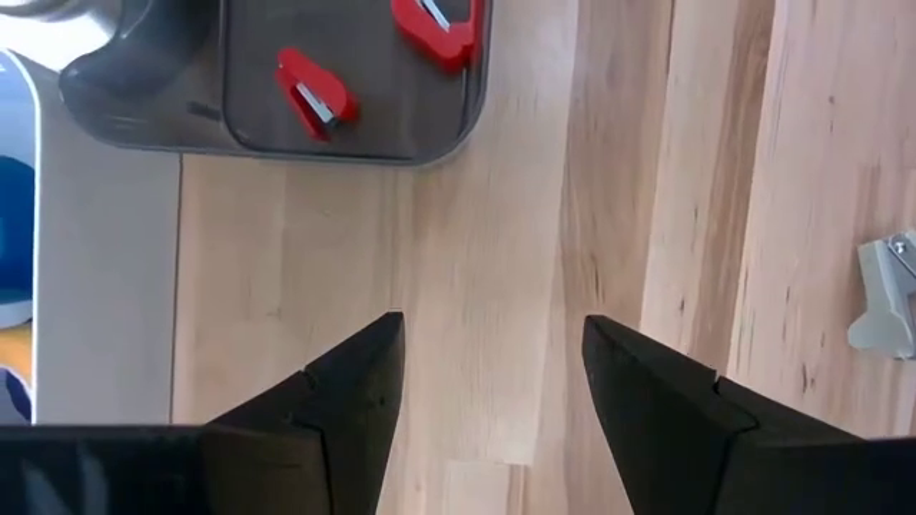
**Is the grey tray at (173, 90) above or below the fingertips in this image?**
above

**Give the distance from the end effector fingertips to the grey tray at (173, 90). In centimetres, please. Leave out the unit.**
20.2

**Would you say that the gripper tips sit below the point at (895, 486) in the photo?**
no

